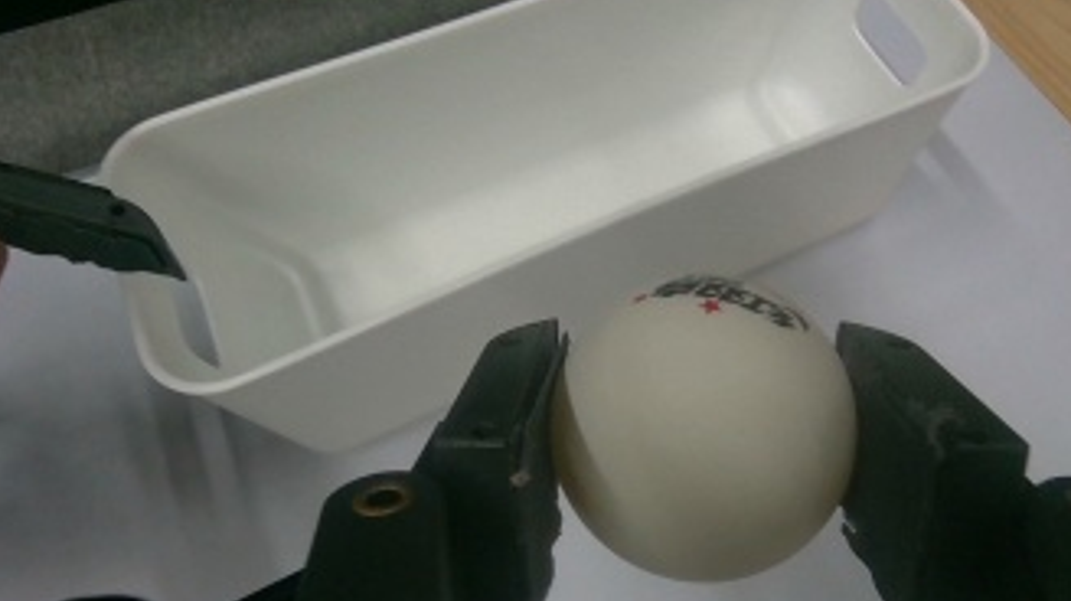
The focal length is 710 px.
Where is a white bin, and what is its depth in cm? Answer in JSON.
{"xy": [638, 129], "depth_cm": 32.6}
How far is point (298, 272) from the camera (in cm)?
29.7
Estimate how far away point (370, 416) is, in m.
0.248
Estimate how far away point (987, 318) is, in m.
0.297
